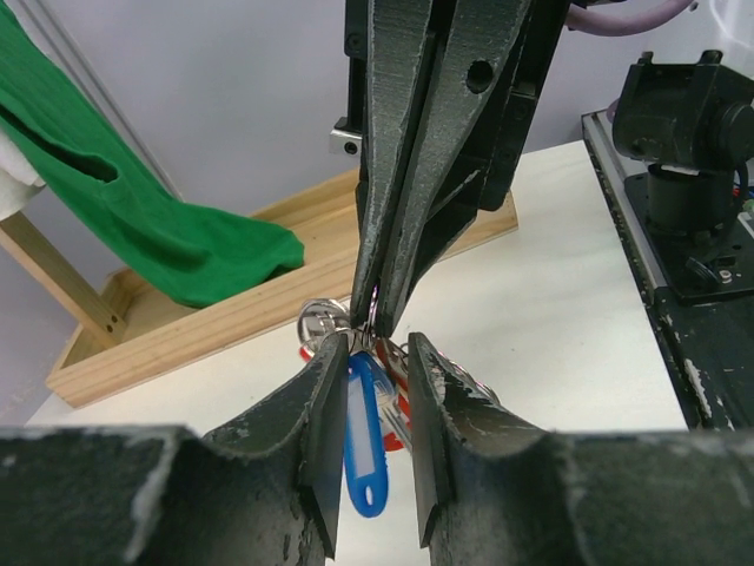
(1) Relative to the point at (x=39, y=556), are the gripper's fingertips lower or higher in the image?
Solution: higher
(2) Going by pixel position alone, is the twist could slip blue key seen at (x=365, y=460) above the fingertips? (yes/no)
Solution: no
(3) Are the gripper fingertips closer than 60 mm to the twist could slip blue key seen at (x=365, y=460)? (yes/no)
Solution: yes
